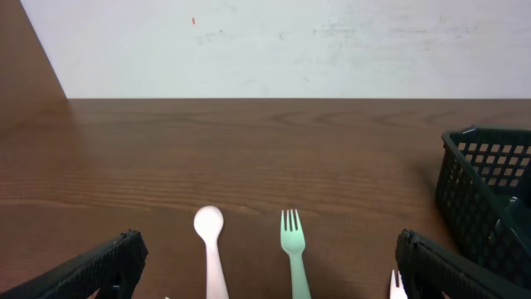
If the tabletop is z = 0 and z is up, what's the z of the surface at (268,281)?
0.000 m.
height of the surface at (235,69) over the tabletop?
0.068 m.
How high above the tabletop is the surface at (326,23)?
0.156 m.
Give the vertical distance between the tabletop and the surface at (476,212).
0.051 m.
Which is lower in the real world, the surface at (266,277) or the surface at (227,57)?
The surface at (266,277).
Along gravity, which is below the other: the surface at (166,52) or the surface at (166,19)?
The surface at (166,52).
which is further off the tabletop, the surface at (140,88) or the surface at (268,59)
The surface at (268,59).
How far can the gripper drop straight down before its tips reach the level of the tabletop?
0.165 m.
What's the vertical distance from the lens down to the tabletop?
0.246 m.
